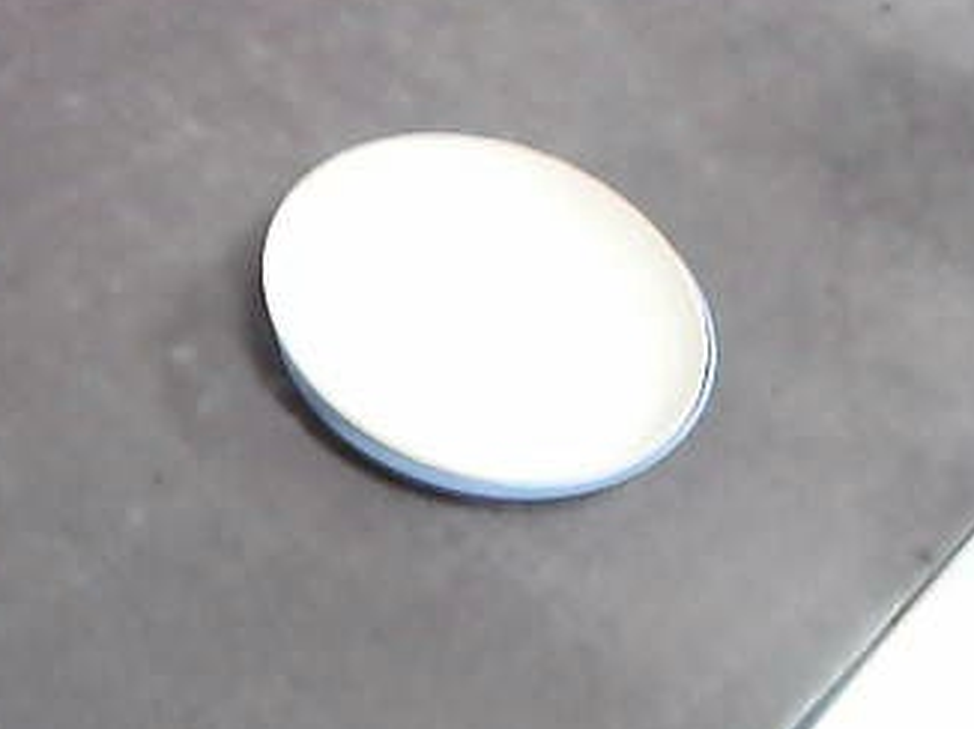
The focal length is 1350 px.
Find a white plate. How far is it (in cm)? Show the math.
Pixel: (488, 321)
Endpoints: (276, 215), (691, 422)
Size in the image = √((691 − 276)² + (422 − 215)²) = 464 px
True size ≈ 20.4 cm
Distance = focal length × true size ÷ size in the image = 1350 × 20.4 ÷ 464 = 59.4 cm
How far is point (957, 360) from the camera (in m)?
0.665
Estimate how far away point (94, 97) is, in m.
0.674
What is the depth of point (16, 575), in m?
0.518
